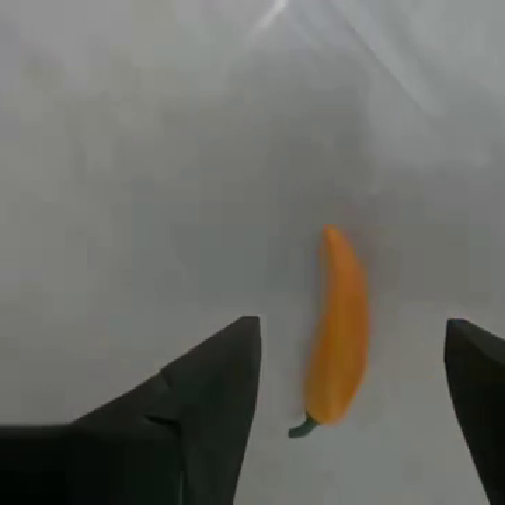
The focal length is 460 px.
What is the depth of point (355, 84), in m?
0.111
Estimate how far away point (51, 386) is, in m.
0.133
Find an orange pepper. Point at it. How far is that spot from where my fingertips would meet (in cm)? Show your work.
Where the fingertips would meet: at (359, 333), depth ≈ 10.9 cm
Orange pepper: at (337, 330), depth ≈ 12.6 cm
Forward = object depth - fingertip depth = 12.6 - 10.9 = 1.7 cm
Right of the fingertips ≈ -0.4 cm
Down from the fingertips ≈ 0.2 cm
Total distance = sqrt(forward^2 + right^2 + down^2) = sqrt(1.7^2 + (-0.4)^2 + 0.2^2) = 1.8 cm
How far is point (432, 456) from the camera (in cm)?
14.6
